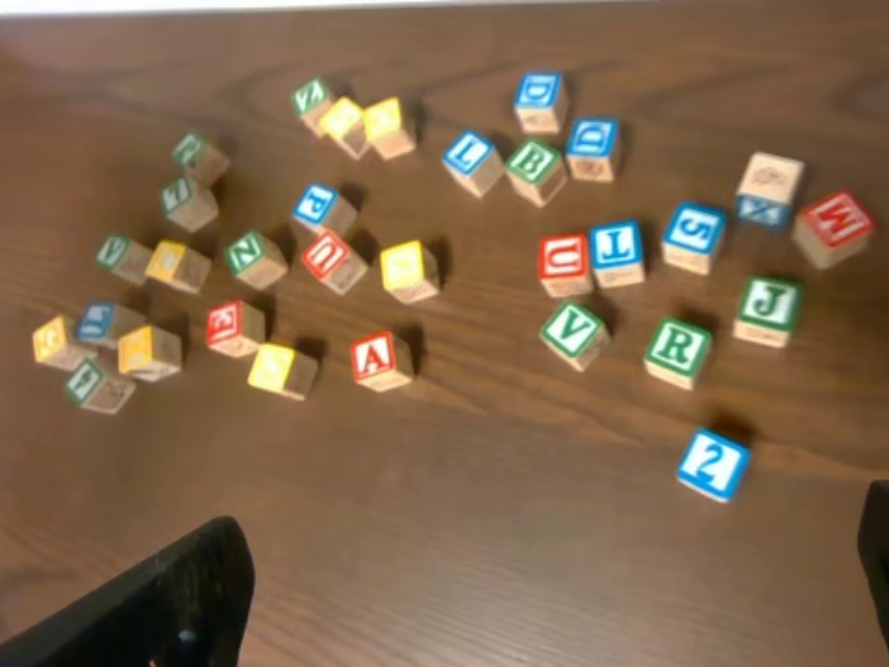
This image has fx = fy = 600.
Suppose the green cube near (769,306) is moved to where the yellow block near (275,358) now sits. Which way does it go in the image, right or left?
Left.
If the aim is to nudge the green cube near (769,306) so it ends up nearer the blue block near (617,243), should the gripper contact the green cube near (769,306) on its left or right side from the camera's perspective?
Right.
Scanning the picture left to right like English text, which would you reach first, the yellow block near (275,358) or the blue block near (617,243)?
The yellow block.
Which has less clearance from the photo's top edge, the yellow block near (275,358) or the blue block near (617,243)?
The blue block.
